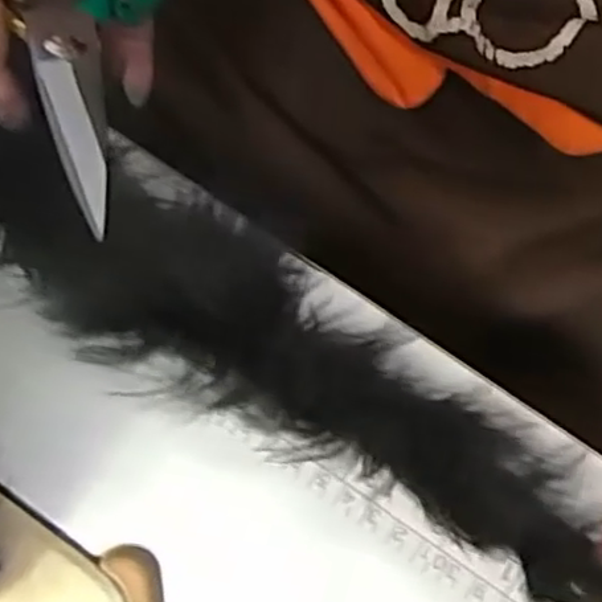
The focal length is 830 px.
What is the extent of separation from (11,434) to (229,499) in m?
0.073

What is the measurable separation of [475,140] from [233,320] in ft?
0.743

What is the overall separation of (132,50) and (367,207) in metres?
0.144

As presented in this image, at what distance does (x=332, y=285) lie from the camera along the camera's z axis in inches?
11.10

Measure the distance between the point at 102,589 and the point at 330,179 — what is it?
23.1 centimetres

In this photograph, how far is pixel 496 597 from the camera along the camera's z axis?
24.5cm

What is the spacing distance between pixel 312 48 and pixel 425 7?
0.329 feet

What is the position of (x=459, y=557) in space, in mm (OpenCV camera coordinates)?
(49, 80, 250)

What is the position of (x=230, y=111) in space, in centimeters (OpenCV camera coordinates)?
(-3.1, -8.8, 41.1)

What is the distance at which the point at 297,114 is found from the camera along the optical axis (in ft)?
1.416

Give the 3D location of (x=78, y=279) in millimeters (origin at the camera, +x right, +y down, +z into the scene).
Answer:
(-70, -6, 285)

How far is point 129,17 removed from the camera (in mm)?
303

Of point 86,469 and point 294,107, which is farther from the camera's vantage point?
point 294,107

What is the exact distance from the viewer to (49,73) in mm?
269

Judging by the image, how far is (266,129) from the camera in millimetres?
418

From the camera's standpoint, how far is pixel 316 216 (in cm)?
41.0

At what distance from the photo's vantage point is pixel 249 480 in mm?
265

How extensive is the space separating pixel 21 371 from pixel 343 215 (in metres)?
0.183

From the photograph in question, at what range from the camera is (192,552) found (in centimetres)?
26.1
